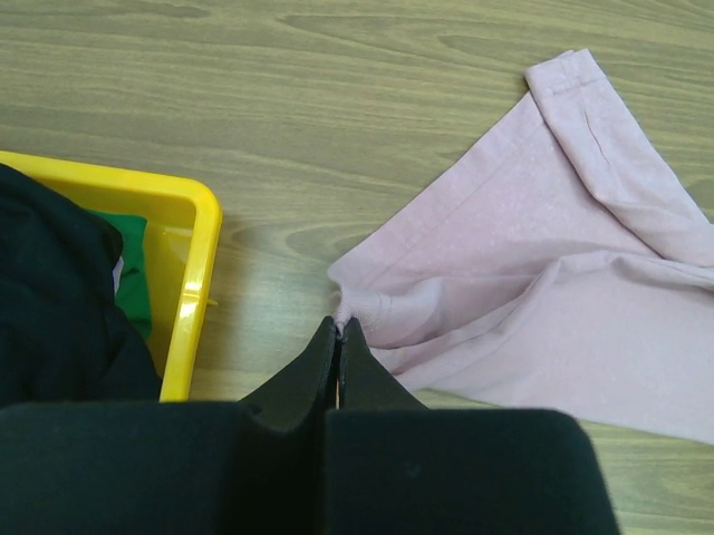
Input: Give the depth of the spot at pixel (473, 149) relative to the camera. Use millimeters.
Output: 321 millimeters.
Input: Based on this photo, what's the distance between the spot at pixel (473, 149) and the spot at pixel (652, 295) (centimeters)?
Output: 16.9 centimeters.
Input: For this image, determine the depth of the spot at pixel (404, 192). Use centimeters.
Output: 31.2 centimeters.
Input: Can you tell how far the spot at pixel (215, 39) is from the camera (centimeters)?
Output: 31.5 centimeters.
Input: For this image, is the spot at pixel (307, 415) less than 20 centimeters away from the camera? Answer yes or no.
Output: Yes.
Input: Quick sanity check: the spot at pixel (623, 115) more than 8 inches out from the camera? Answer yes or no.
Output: Yes.
